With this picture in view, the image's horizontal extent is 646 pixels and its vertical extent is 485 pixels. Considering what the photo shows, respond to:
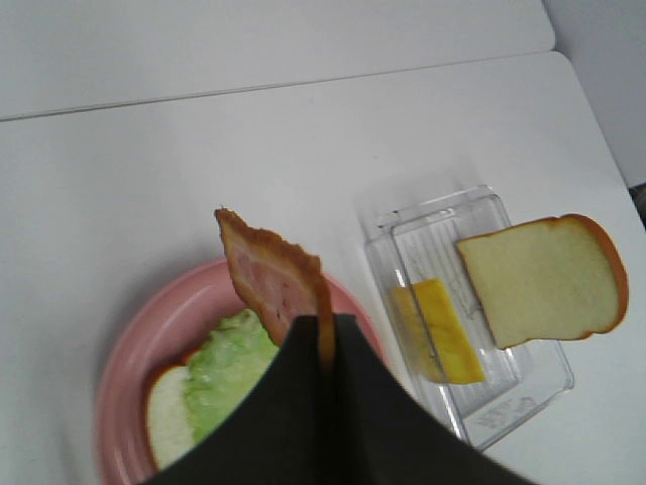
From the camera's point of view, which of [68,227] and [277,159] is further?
[277,159]

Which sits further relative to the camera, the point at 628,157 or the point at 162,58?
the point at 628,157

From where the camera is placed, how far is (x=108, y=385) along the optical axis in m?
0.306

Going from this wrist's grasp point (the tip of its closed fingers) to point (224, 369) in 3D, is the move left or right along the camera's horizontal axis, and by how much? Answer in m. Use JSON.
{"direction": "left", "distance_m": 0.064}

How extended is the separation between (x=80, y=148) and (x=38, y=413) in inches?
7.00

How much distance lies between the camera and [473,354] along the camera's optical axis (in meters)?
0.360

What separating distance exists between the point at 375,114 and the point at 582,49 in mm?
339

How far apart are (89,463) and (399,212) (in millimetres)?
280

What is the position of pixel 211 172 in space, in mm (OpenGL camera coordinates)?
(-88, 38, -398)

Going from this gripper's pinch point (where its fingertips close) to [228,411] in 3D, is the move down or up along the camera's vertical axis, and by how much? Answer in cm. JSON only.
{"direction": "down", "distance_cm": 9.4}

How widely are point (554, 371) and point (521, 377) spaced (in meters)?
0.032

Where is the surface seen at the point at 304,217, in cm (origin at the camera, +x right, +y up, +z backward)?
(-1.4, 0.2, -42.5)

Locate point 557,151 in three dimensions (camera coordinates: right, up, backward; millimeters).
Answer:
(282, 82, -599)

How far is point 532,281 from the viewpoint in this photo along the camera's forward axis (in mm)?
426

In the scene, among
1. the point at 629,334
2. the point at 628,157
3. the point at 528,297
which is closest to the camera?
the point at 528,297

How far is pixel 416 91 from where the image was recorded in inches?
20.54

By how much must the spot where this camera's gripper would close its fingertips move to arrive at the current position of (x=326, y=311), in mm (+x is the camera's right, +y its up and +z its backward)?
(1, 11, 7)

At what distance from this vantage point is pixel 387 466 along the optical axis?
0.203 ft

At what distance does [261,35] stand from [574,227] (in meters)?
0.311

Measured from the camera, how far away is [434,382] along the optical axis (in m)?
0.399

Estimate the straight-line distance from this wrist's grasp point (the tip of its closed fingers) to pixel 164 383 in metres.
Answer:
0.234

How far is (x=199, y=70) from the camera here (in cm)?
41.8

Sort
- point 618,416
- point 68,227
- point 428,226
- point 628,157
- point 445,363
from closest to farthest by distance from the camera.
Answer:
point 68,227 → point 445,363 → point 428,226 → point 618,416 → point 628,157

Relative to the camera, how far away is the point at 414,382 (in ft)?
1.406

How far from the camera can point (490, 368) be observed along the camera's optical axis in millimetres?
468

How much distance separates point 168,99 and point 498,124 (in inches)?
14.23

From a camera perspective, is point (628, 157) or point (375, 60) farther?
point (628, 157)
